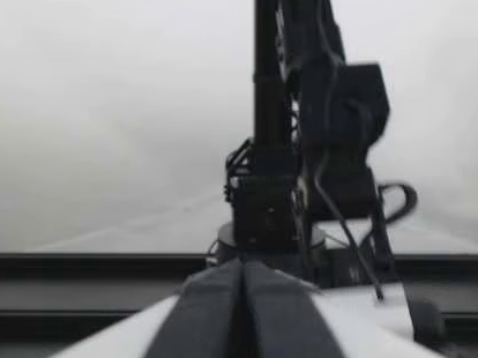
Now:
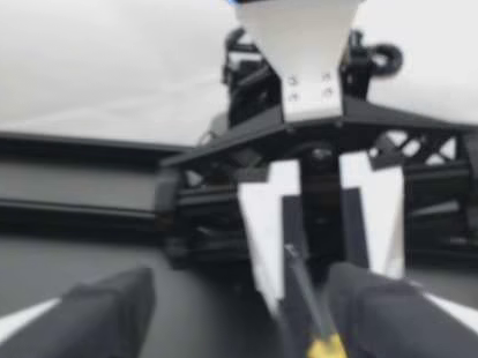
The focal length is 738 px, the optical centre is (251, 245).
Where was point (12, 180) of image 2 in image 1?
[49, 295]
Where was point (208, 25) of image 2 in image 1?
[211, 150]
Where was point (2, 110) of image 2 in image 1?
[36, 235]
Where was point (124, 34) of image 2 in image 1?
[139, 162]
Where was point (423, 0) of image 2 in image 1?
[392, 115]
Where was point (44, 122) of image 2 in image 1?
[73, 243]
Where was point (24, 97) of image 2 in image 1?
[55, 223]
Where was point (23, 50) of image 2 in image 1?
[53, 183]
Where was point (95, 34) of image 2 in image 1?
[114, 164]
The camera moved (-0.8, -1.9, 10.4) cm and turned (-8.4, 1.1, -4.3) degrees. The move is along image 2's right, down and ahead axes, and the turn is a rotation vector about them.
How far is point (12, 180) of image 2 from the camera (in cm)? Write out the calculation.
Same point in image 1: (49, 295)
Lens distortion: small
Corrected for the turn = (49, 295) rotated by (8.4, -1.1, 4.3) degrees = (34, 171)
Shift in x = 34 - 12 = 22 px
Pixels from centre = 34 - 251 = -217 px
Depth = (focal length * move right - pixels from centre * move ahead) / shift = (738 * (-0.8) - (-217) * 10.4) / 22 = (-590.4 - (-2256.8)) / 22 = 1666.4 / 22 = 75.7 cm
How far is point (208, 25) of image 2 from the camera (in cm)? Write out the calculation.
Same point in image 1: (211, 150)
Lens distortion: small
Corrected for the turn = (211, 150) rotated by (8.4, -1.1, 4.3) degrees = (207, 34)
Shift in y = 34 - 25 = 9 px, too small to triangulate
Estimated depth ≈ 85.7 cm
